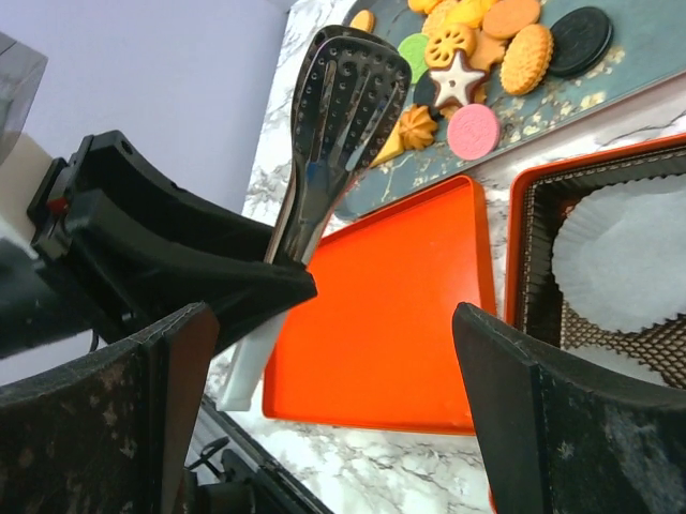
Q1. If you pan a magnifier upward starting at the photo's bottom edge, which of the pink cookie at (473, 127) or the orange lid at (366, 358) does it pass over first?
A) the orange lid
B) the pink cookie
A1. A

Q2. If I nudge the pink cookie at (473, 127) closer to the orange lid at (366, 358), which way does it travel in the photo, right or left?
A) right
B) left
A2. B

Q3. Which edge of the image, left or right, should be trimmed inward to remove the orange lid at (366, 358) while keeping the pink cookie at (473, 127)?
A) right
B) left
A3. B

